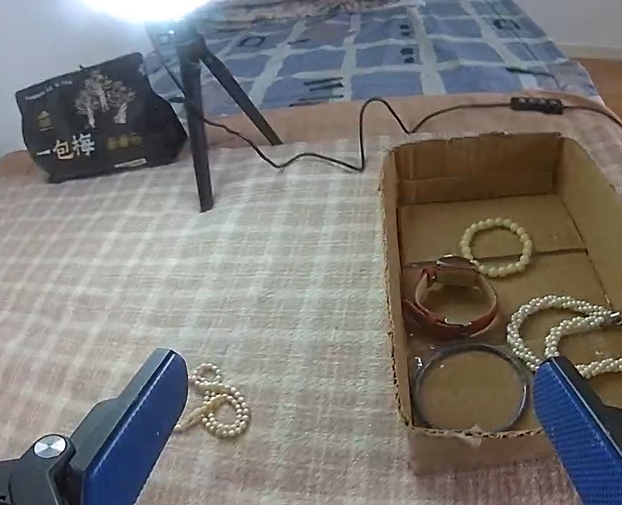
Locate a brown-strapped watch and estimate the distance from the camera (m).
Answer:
(452, 295), 0.318 m

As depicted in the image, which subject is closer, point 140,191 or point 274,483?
point 274,483

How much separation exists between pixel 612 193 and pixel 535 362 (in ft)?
0.470

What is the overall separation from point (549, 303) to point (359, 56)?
647 mm

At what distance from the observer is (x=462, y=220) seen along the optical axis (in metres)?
0.377

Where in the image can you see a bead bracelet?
[495,249]

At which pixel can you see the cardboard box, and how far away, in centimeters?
(471, 452), 20.2 centimeters

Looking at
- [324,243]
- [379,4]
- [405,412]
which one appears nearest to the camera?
[405,412]

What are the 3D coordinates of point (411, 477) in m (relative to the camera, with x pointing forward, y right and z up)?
(0.235, 0.055, -0.130)

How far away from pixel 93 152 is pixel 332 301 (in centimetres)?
41.4

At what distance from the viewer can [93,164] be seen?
1.867 ft

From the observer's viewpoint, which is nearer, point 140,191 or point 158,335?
point 158,335

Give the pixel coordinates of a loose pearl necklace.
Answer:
[218, 403]

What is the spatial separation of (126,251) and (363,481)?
326 mm

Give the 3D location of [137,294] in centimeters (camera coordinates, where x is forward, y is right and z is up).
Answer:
(39.3, -15.8, -3.9)

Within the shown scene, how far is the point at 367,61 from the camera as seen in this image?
76.1 cm

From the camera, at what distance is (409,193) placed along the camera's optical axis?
1.312 ft

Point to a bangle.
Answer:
(468, 381)

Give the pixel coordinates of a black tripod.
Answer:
[196, 125]

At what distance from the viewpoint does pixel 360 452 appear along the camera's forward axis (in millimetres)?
253

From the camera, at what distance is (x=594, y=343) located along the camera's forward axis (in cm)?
25.6

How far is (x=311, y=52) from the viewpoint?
2.785 ft

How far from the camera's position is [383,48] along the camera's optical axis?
808 mm
